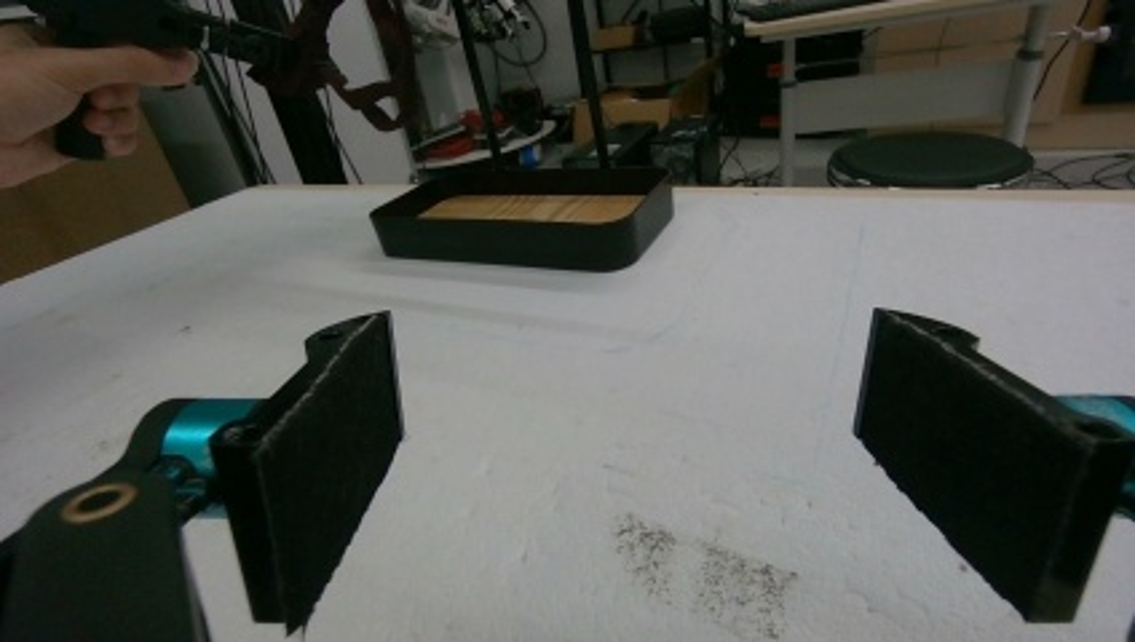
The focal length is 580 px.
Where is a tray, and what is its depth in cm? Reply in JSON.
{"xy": [523, 234], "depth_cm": 34.6}
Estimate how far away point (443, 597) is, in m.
0.169
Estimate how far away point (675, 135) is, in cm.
179.2
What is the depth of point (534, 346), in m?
0.281
